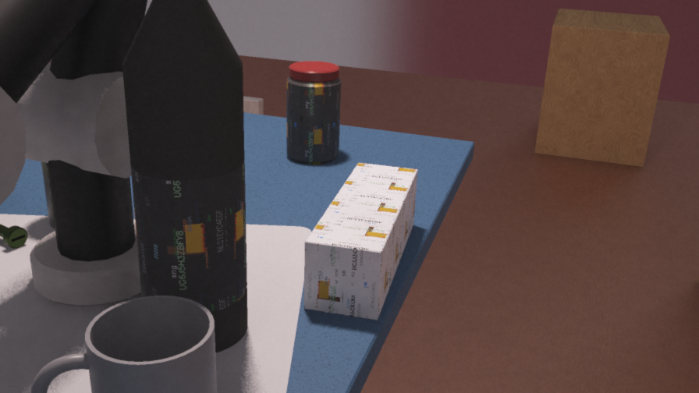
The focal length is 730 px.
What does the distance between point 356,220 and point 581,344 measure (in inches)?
63.77

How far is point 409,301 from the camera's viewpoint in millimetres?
2295

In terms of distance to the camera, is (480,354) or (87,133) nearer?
(87,133)

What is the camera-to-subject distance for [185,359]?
1.485 ft

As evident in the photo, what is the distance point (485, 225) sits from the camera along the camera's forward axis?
284.7cm

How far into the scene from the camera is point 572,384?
75.94 inches

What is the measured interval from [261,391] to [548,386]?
1527mm

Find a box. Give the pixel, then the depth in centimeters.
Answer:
[360, 242], 64.5 centimeters

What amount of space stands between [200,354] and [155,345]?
79 mm

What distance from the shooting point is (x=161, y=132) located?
52.1 centimetres

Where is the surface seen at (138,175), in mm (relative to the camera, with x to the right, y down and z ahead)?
(-159, -16, 547)

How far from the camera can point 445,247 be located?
8.716 ft

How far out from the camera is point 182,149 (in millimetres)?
526

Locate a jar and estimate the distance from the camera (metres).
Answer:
(313,112), 0.989 metres

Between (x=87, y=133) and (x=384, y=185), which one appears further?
(x=384, y=185)

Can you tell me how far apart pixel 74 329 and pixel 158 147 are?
20.4 centimetres

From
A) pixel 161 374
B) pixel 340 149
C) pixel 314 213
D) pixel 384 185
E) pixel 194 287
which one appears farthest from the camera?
pixel 340 149

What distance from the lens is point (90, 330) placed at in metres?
0.472

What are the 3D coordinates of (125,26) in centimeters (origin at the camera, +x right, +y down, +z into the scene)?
(-19.4, -14.8, 63.0)
